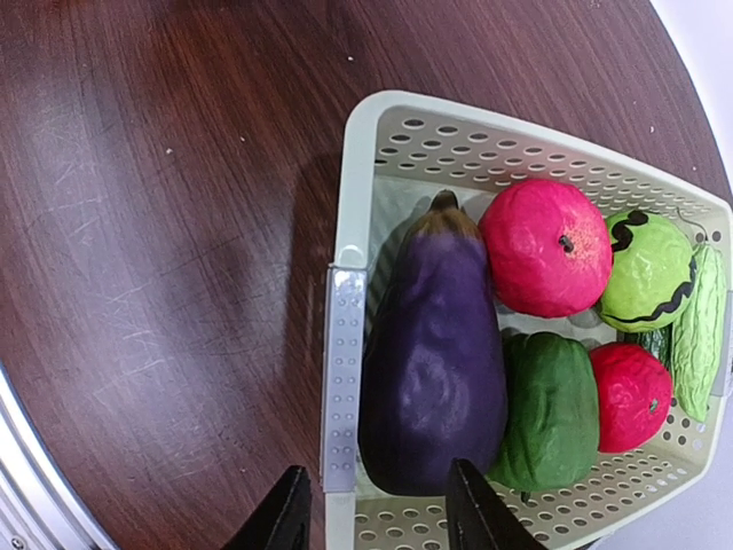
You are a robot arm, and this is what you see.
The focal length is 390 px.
If you cut out the cucumber @ (699, 329) and the food @ (545, 235) and pasted them in a row reversing their left-to-right order, which would be leftmost, the food @ (545, 235) or the cucumber @ (699, 329)?
the cucumber
If the picture were mirrored vertically, on which side of the food @ (545, 235) would the cucumber @ (699, 329) show up, left or right?
right
Should the camera swing right or left to bring the black squiggle @ (622, 234) toward the centre of the view?
right
